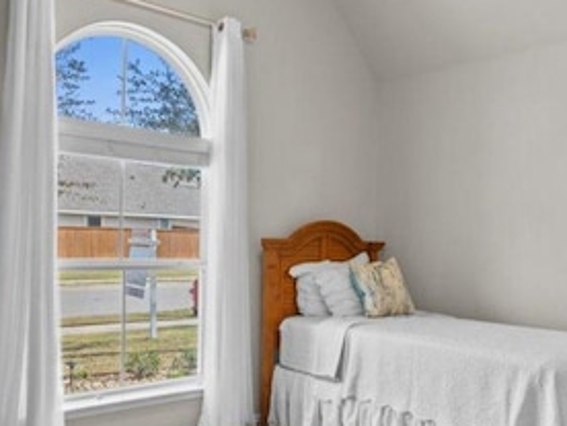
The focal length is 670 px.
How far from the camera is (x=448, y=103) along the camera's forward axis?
458 centimetres

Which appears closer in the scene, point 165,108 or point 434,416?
point 434,416

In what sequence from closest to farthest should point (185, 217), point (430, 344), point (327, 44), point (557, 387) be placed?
point (557, 387), point (430, 344), point (185, 217), point (327, 44)

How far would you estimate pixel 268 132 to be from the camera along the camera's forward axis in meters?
4.27

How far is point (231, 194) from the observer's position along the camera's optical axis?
3838 mm

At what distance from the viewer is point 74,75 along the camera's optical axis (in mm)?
3482

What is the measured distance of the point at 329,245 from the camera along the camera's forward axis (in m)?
4.53

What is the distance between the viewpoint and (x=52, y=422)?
3.01 meters

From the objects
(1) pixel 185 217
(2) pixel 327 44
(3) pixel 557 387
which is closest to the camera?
(3) pixel 557 387

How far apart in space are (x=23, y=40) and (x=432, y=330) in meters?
2.50

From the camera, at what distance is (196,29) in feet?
12.7

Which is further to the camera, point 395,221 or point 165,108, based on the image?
point 395,221

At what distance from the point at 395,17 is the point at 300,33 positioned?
65 centimetres

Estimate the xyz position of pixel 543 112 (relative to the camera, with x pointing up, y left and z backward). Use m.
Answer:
(0.60, -1.56, -4.07)

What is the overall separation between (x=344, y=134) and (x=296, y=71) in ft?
1.99

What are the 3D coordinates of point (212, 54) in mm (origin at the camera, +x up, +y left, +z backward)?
(937, 424, -3943)

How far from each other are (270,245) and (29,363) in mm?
1638

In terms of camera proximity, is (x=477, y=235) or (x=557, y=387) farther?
(x=477, y=235)

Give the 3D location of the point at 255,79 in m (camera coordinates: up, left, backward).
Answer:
(0.84, 0.18, -4.20)

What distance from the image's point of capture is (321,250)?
4479 mm

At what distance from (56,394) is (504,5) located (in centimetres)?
328

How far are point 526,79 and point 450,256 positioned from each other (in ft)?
4.03

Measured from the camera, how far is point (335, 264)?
423cm
